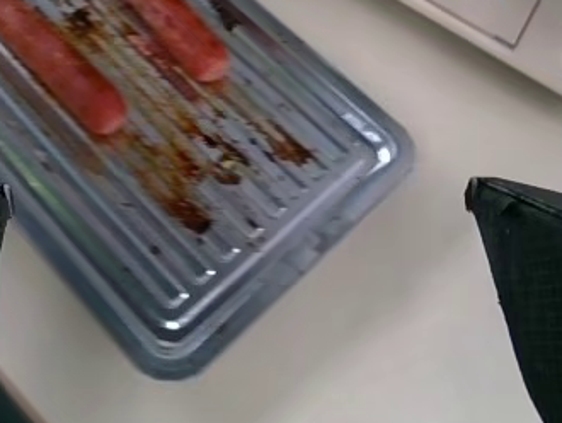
tray (x, y) = [191, 202]
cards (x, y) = not in view
